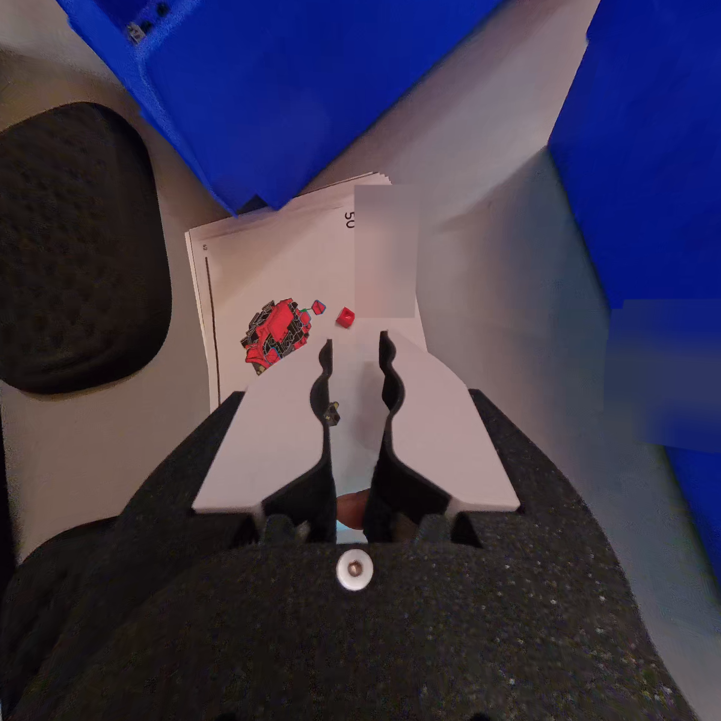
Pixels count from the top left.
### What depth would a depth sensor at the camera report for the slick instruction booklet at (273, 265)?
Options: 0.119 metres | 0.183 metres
0.183 metres

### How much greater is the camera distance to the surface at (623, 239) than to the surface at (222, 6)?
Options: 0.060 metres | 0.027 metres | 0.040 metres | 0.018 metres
0.040 metres

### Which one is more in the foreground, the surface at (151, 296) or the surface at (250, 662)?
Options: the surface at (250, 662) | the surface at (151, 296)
the surface at (250, 662)

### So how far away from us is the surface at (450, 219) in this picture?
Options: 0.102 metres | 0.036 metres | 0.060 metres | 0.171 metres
0.171 metres

